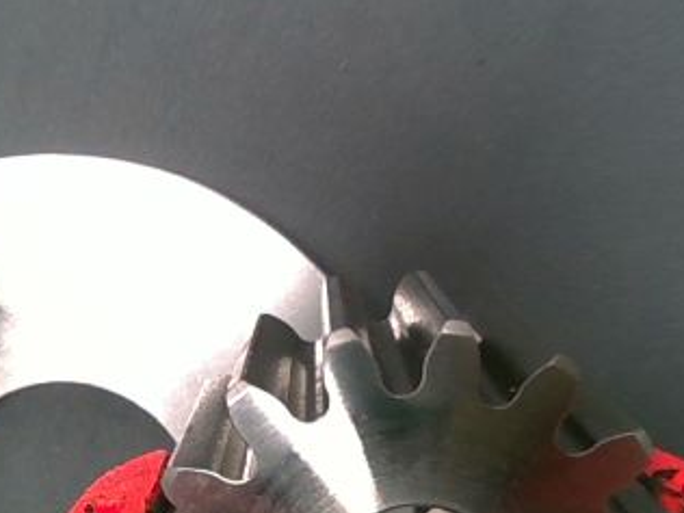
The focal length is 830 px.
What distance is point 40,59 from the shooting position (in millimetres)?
156

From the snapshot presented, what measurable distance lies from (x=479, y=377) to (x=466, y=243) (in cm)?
9.3

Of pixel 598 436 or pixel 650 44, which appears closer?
pixel 598 436

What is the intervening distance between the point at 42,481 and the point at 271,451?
113 millimetres

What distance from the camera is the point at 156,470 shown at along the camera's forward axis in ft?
0.279

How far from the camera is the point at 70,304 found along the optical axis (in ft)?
0.510

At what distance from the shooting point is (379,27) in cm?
15.9

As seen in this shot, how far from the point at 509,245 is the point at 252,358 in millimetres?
94

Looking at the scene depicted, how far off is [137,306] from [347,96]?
5.7 centimetres

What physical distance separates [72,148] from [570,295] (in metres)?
0.102

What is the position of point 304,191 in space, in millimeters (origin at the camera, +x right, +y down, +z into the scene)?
(-7, -13, 162)

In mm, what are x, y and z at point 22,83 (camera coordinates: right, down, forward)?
(-60, -33, 156)

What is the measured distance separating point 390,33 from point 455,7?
1.3cm

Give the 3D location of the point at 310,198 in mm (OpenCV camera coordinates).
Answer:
(-6, -11, 162)

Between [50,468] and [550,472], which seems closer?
[550,472]

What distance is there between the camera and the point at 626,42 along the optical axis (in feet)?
0.532

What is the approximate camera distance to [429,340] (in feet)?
0.256

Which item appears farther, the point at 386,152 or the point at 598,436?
the point at 386,152

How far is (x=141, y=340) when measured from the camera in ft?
0.517

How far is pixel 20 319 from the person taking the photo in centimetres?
15.5

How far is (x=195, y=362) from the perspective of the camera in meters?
0.159
